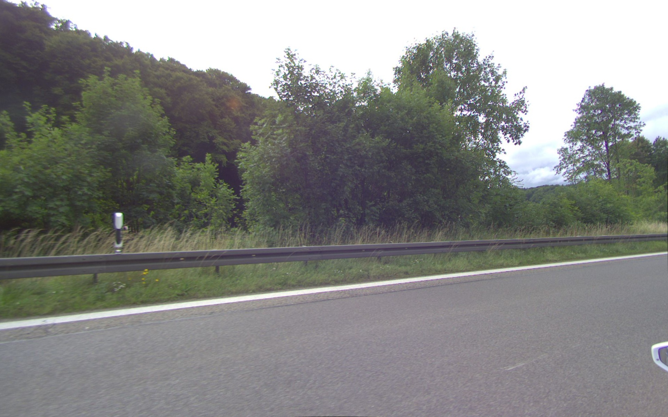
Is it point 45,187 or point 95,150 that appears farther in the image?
point 95,150

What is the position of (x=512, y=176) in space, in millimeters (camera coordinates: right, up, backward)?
(9146, 1754, -17831)

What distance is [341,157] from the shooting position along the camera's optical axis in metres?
10.3

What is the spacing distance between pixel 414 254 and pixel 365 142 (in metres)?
3.43

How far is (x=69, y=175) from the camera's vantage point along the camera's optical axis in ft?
34.0

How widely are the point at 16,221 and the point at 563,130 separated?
5384cm

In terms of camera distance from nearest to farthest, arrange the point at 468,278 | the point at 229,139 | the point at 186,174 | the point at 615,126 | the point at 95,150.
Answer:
the point at 468,278 < the point at 95,150 < the point at 186,174 < the point at 615,126 < the point at 229,139

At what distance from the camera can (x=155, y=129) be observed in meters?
12.7

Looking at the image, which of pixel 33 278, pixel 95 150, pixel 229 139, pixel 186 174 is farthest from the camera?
pixel 229 139

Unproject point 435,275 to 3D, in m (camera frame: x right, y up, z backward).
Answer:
(2.31, -1.45, -8.00)

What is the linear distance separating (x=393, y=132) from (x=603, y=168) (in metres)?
48.9

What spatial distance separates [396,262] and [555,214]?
12347mm

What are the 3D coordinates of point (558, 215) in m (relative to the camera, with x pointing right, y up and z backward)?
(10.88, -0.24, -16.79)

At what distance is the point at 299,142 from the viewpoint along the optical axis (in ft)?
34.1

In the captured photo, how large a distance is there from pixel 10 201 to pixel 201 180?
7.21m

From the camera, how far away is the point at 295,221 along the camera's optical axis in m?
10.0

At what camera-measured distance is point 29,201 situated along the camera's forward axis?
959cm

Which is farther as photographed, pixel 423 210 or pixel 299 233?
pixel 423 210

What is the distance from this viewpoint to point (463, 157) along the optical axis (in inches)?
490

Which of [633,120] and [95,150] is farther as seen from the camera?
[633,120]

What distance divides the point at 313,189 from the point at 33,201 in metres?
7.91

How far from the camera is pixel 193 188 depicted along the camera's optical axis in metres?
16.0

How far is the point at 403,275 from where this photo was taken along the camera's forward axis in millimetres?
7988
